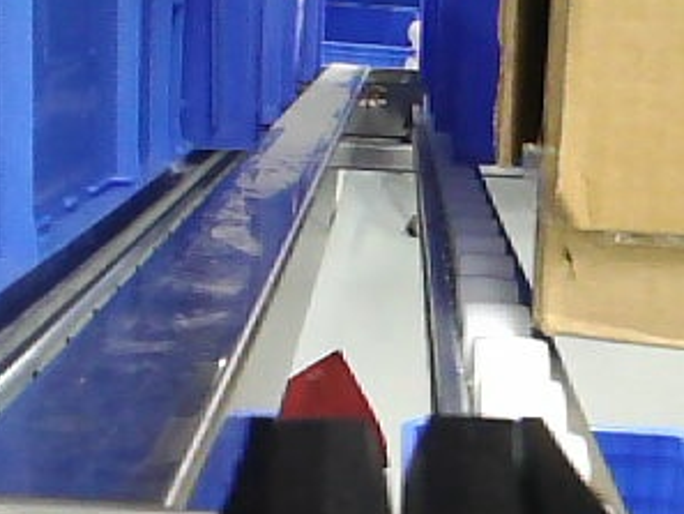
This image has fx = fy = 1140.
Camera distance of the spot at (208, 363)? ~23.8 cm.
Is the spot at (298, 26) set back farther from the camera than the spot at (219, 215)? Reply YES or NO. YES.
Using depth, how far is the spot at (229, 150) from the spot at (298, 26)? ~12.5 cm.
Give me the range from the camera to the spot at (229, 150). ~65.9 cm.
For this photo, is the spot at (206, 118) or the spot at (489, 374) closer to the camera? The spot at (489, 374).
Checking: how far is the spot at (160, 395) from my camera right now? ~22.3 cm.
